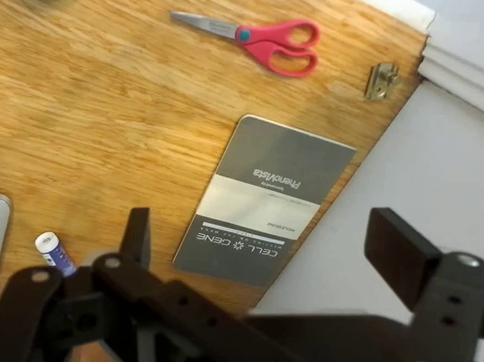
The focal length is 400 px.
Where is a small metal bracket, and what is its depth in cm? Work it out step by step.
Position in the image: (384, 80)
Endpoints: (379, 99), (389, 63)
Apparent span = √((389 − 379)² + (99 − 63)²) = 37 px
Real span ≈ 3.4 cm
Distance = focal length × real span ÷ apparent span = 400 × 3.4 ÷ 37 = 36.8 cm
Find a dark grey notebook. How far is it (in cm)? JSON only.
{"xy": [282, 165], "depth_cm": 41.8}
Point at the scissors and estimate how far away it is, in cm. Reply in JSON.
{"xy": [265, 40], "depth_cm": 33.7}
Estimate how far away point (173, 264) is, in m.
0.483
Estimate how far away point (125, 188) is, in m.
0.414
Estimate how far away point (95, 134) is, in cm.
37.7
